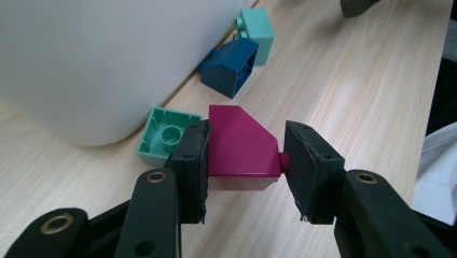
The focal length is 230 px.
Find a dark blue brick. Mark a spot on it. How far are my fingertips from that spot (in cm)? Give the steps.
Where the fingertips would meet: at (248, 144), depth ≈ 11.4 cm
Dark blue brick: at (232, 65), depth ≈ 15.3 cm
Ahead = object depth - fingertip depth = 15.3 - 11.4 = 3.9 cm
Right of the fingertips ≈ -0.7 cm
Down from the fingertips ≈ -5.0 cm
Distance = sqrt(ahead^2 + right^2 + down^2) = sqrt(3.9^2 + (-0.7)^2 + (-5.0)^2) = 6.4 cm
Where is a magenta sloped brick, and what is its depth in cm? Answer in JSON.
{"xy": [240, 145], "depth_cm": 9.9}
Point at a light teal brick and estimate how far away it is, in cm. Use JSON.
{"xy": [261, 36], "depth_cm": 16.7}
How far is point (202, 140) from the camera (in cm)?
8.8
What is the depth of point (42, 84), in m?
0.087
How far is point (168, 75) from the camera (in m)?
0.145
